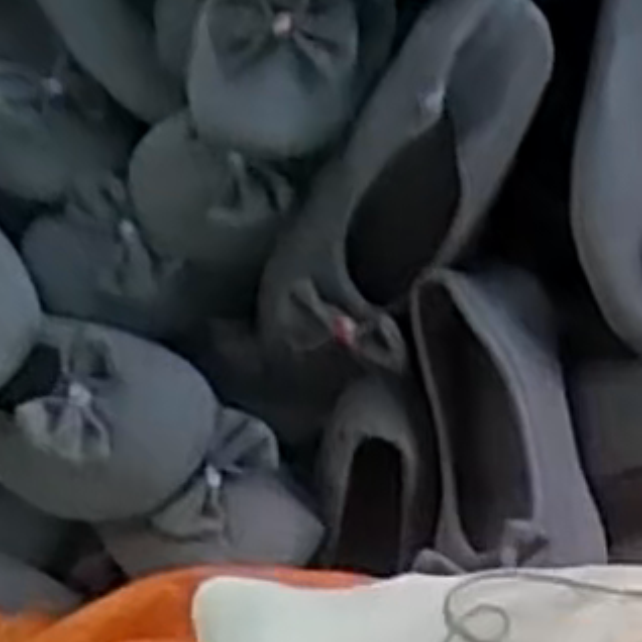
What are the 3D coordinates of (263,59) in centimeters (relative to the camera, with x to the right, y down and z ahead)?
(-2.9, -13.5, 75.9)

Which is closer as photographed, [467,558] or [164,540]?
[467,558]

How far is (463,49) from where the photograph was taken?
740 millimetres

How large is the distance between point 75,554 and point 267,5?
31.2cm

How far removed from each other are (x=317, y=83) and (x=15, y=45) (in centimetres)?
22.5

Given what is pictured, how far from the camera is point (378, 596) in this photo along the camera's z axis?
44.1 cm

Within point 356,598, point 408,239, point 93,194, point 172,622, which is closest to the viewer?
point 356,598

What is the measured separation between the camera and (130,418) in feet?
2.498

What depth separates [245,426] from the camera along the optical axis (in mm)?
772

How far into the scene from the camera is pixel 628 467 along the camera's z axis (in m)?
0.698

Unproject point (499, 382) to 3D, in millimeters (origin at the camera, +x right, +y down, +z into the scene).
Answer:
(89, 31, 712)

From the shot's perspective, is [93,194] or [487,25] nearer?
[487,25]

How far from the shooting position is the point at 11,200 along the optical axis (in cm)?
84.9

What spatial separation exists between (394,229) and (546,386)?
0.112 meters

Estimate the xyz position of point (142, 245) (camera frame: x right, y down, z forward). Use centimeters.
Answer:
(-9.8, -4.2, 81.8)

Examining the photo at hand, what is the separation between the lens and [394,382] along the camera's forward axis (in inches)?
30.04

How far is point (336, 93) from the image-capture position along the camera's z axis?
748 mm

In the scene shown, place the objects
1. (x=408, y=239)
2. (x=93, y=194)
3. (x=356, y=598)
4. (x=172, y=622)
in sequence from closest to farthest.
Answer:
1. (x=356, y=598)
2. (x=172, y=622)
3. (x=408, y=239)
4. (x=93, y=194)

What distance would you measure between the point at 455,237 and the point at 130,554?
0.771 feet

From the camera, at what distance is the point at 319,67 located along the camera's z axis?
2.454ft

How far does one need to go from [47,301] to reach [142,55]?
0.511 feet

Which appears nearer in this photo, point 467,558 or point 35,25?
point 467,558

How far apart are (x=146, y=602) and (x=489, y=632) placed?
0.301 metres
